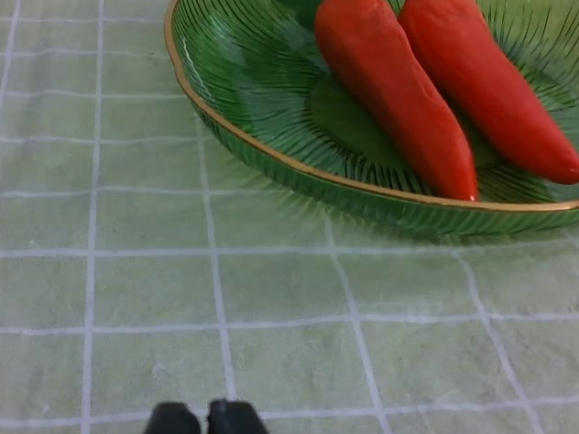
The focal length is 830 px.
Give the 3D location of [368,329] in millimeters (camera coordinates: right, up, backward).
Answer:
(28, -41, -303)

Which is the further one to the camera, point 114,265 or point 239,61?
point 239,61

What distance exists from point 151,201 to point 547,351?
0.536 feet

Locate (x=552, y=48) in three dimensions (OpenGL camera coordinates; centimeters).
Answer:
(13.5, 8.7, -45.7)

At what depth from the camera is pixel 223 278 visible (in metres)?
0.315

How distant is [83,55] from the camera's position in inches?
17.09

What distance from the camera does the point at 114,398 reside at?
265mm

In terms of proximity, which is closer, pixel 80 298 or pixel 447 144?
pixel 80 298

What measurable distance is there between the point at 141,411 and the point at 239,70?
0.214m

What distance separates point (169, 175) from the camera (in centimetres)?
36.1

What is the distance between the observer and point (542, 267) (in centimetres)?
33.9

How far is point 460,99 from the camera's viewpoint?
1.333ft

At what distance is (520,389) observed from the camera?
0.949ft

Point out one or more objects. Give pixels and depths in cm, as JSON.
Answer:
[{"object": "carrots", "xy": [398, 86], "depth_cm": 38.3}]

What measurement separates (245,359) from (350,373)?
36 mm

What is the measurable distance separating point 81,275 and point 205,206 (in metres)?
0.064

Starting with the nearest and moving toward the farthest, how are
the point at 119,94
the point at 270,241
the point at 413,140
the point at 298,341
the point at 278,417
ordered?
1. the point at 278,417
2. the point at 298,341
3. the point at 270,241
4. the point at 413,140
5. the point at 119,94

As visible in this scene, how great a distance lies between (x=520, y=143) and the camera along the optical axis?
0.376 meters
